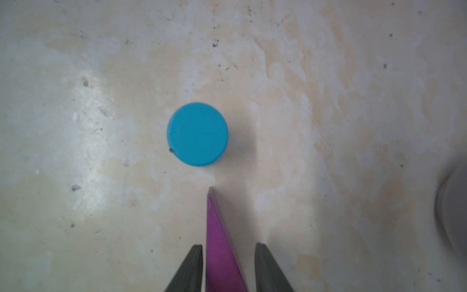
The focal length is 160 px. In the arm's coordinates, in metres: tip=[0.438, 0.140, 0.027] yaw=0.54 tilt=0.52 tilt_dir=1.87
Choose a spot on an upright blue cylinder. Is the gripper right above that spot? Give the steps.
Upright blue cylinder: pixel (197, 133)
Where the gripper would land: (228, 236)
Error right in the image ≈ -0.020 m
Error up in the image ≈ 0.060 m
Image right, in the arm's axes = (cos(yaw), sin(yaw)) = (cos(0.54), sin(0.54)) = (0.858, 0.514)
Image up, in the arm's axes = (-sin(yaw), cos(yaw)) = (-0.514, 0.858)
Move = error right × image right + error up × image up = -0.020 × (0.858, 0.514) + 0.060 × (-0.514, 0.858) = (-0.048, 0.041) m
Goal = tip + move = (0.438, 0.140) + (-0.048, 0.041) = (0.390, 0.181) m
Length of the move = √((-0.048)² + 0.041²) = 0.063 m
Lined up (within 0.02 m)? 0.063 ≥ 0.02, so no
